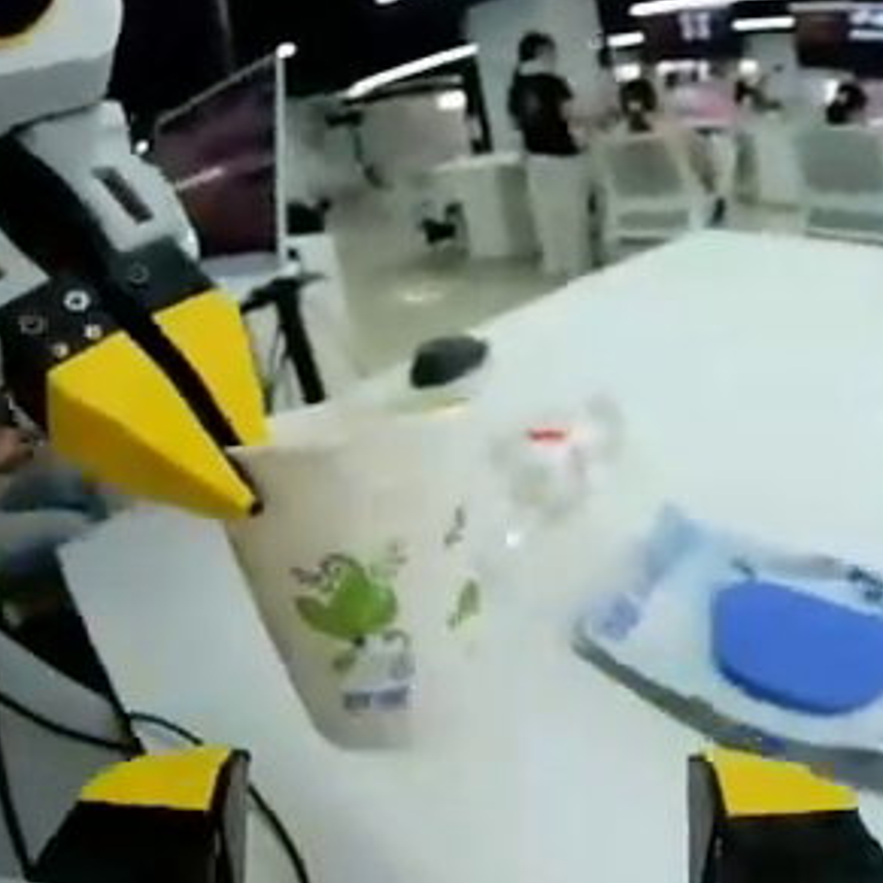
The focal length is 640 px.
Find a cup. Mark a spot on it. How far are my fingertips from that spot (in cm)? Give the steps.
Where the fingertips would meet: at (508, 715), depth ≈ 12.8 cm
Cup: at (350, 556), depth ≈ 12.7 cm
Ahead = object depth − fingertip depth = 12.7 − 12.8 = -0.1 cm
Right of the fingertips ≈ -3.2 cm
Down from the fingertips ≈ -3.5 cm
Straight-line distance = √(ahead² + right² + down²) = √((-0.1)² + (-3.2)² + (-3.5)²) = 4.7 cm
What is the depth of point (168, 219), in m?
0.141
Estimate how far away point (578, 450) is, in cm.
41.6
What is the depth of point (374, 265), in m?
4.571
